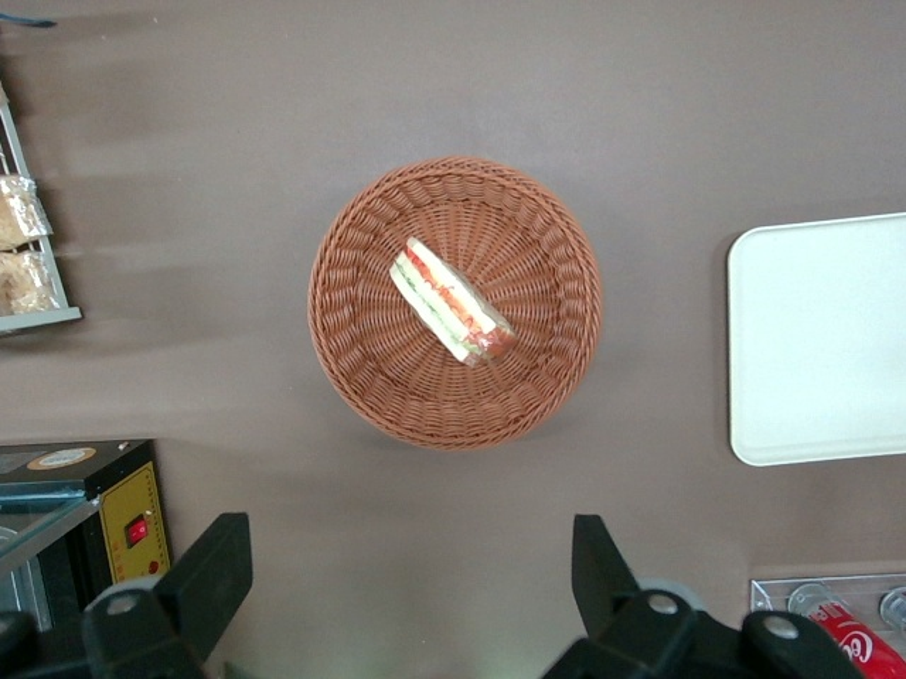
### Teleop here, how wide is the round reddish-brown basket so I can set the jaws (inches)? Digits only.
11.5

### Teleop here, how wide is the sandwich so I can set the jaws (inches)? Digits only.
2.1

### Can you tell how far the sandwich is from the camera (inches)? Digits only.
19.7

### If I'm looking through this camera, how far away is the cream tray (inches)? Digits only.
23.4

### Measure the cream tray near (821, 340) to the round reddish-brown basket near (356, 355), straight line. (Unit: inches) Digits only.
19.9

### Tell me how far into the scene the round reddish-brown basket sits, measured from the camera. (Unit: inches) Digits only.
23.2

